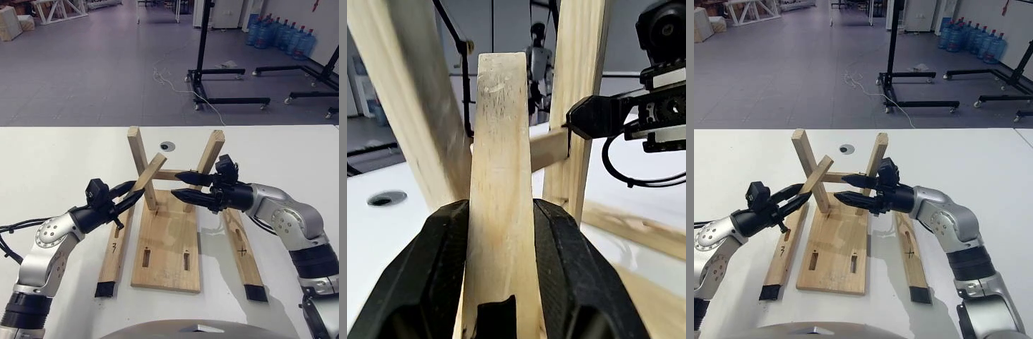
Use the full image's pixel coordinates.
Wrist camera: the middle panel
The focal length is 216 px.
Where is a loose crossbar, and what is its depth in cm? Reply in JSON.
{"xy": [502, 164], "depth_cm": 9.9}
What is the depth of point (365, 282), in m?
0.215
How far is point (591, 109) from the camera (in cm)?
16.1
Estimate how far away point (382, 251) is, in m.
0.254
